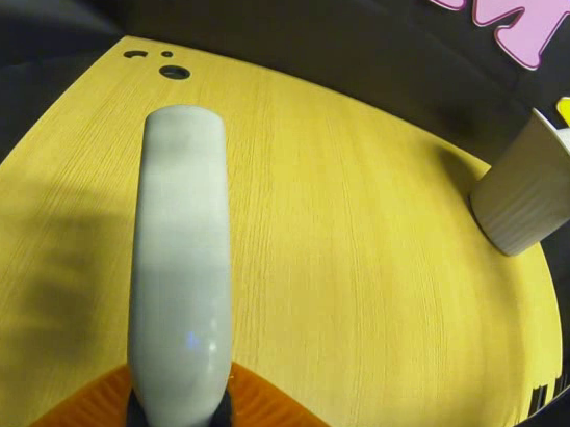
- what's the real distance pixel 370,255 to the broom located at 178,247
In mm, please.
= 358
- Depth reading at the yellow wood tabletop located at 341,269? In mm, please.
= 396
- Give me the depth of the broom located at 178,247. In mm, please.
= 115
